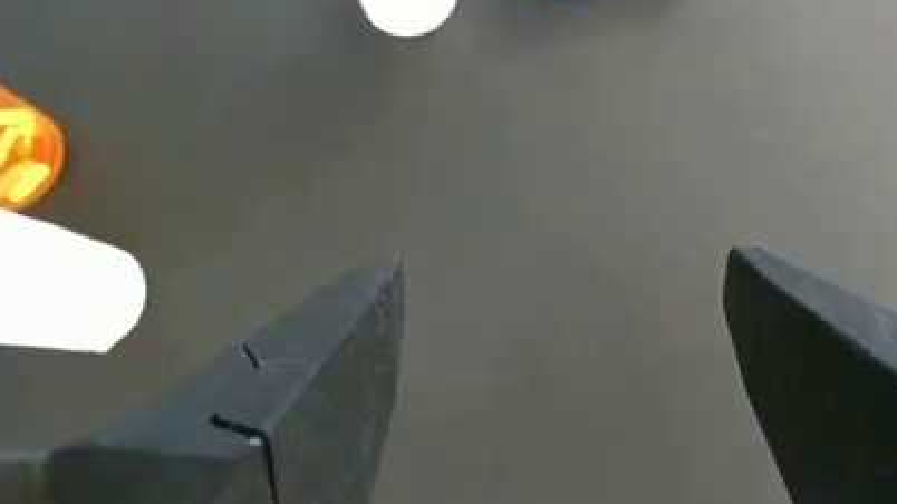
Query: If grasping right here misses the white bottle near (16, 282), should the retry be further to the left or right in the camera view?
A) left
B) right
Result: A
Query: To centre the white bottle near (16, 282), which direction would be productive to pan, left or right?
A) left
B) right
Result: A
